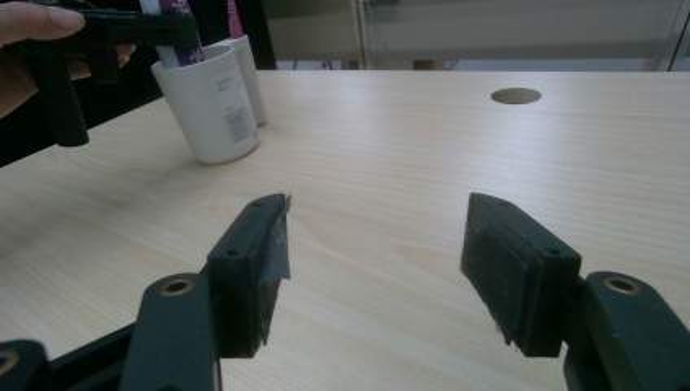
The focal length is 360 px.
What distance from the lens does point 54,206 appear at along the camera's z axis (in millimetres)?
337

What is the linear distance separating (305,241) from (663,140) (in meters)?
0.28

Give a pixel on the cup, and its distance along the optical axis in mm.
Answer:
(213,111), 321 mm

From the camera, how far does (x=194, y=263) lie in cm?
23.7

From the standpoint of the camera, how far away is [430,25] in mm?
1517

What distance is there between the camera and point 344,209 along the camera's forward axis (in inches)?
10.19

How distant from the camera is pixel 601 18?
4.015 ft

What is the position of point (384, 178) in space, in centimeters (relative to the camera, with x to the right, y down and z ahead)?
(3.3, -1.4, 28.5)

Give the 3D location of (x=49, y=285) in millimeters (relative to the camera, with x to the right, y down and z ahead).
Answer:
(-202, 62, 241)

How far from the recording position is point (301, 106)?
45.5cm

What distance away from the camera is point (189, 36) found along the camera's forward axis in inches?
11.41

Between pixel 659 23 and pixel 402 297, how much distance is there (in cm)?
153.3

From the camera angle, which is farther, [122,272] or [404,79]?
[404,79]

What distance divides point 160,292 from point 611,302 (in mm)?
79

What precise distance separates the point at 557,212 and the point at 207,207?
256mm

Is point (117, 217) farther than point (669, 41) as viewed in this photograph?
No

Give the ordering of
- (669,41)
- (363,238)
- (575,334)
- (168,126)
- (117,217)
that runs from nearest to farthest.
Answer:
(575,334) → (363,238) → (117,217) → (168,126) → (669,41)

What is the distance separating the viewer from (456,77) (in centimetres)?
45.6
